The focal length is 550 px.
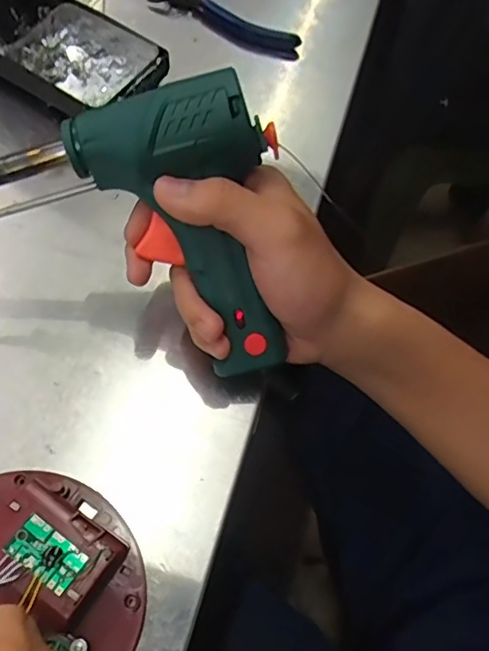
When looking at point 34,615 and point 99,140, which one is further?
point 99,140

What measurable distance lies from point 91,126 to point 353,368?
0.18m

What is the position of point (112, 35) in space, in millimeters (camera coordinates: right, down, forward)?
(-99, -215, 435)

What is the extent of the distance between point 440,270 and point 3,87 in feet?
2.23

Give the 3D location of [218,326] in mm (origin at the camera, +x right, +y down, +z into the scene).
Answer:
(-13, 1, 280)

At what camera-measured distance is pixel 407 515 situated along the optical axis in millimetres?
468

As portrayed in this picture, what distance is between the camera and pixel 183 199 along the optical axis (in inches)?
10.02

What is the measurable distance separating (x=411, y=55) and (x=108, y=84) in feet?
2.26

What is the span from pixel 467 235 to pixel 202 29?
114.4 cm

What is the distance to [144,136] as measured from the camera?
10.14 inches

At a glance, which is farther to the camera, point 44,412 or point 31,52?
point 31,52

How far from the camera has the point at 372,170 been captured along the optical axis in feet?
4.28

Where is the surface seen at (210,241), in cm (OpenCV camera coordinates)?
(-1.7, -4.1, 27.9)

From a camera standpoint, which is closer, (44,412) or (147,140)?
(147,140)

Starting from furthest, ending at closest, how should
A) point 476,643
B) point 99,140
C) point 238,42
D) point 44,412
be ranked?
point 238,42 > point 476,643 > point 44,412 > point 99,140

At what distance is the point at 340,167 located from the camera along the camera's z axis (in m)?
1.37

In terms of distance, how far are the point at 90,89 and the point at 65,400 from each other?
9.34 inches

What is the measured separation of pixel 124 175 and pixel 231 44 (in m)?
0.26

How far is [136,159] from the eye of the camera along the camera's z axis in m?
0.26

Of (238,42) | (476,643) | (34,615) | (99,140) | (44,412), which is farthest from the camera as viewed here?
(238,42)

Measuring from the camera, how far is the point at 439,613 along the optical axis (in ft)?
1.26

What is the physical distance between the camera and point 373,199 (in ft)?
4.79

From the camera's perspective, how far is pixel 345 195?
4.882 ft
